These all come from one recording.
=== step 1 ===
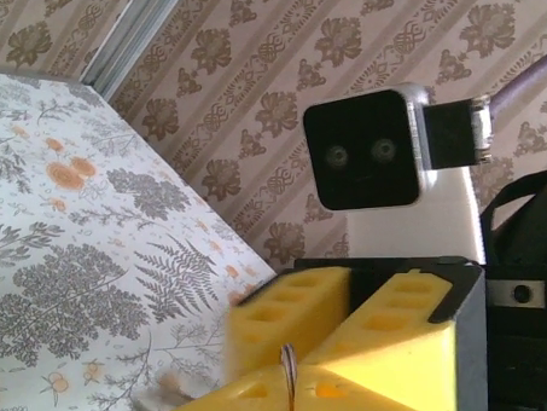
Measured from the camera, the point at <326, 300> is 0.136 m away.
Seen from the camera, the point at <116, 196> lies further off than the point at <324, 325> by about 0.407 m.
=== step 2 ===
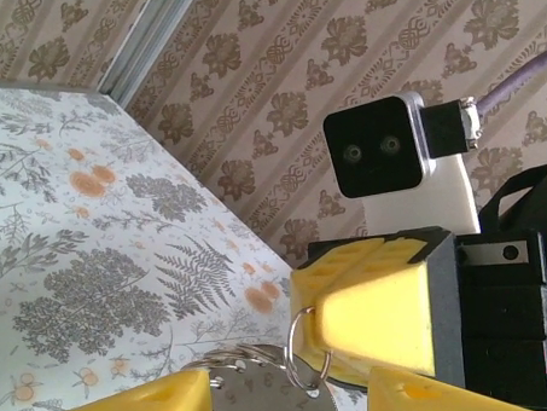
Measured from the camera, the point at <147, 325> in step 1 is 0.414 m away.
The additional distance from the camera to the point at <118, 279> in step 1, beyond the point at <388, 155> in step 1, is 0.268 m.
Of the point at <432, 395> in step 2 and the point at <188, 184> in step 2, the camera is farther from the point at <188, 184> in step 2.
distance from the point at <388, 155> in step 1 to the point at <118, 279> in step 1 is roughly 0.336 m
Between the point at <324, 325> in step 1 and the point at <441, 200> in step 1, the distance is 0.069 m.
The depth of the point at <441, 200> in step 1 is 0.169 m.
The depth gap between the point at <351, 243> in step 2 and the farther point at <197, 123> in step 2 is 0.587 m.
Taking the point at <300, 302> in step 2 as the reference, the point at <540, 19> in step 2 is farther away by 0.448 m.
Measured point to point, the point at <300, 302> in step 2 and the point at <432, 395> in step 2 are 0.072 m apart.
